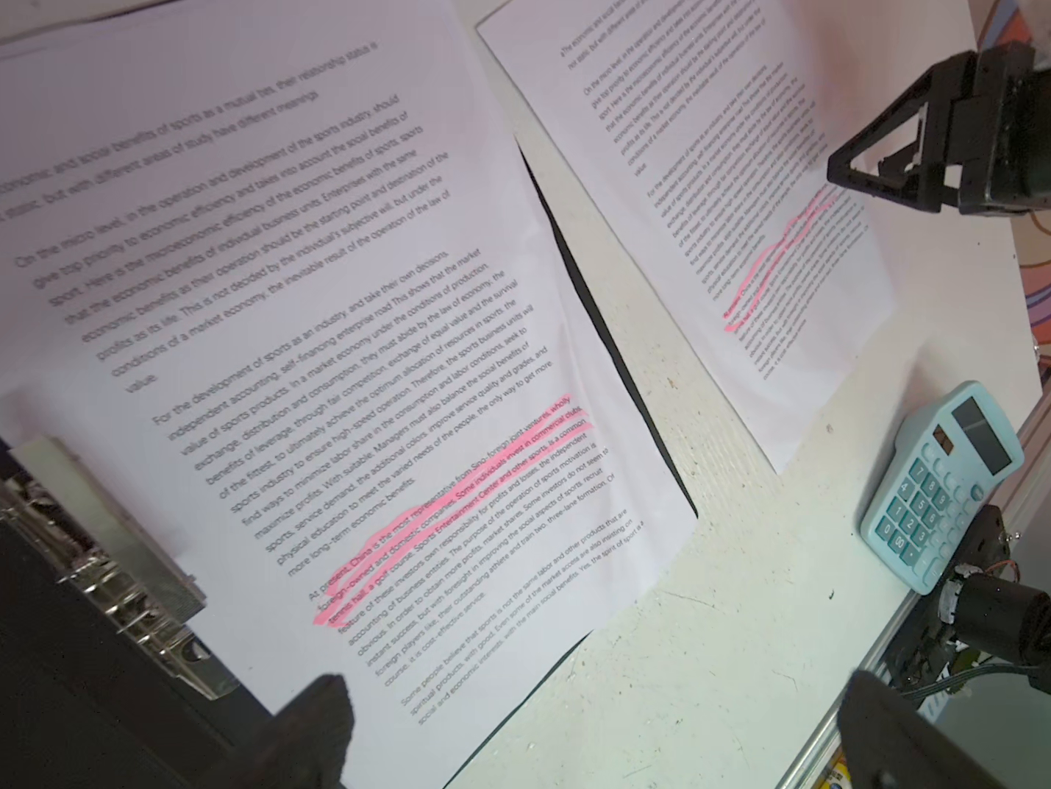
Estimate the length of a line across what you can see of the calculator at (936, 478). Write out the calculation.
True size ≈ 14.9 cm
Opposite edges: (880, 557), (993, 400)
Size in the image = √((993 - 880)² + (557 - 400)²) = 193 px
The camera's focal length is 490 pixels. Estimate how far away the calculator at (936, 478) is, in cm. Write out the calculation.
Depth = focal length · true size / size in the image = 490 · 14.9 / 193 = 37.8 cm
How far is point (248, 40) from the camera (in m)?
0.184
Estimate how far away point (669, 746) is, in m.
0.315
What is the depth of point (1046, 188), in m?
0.248
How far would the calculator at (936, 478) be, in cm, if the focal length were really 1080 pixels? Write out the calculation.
Depth = focal length · true size / size in the image = 1080 · 14.9 / 193 = 83.4 cm
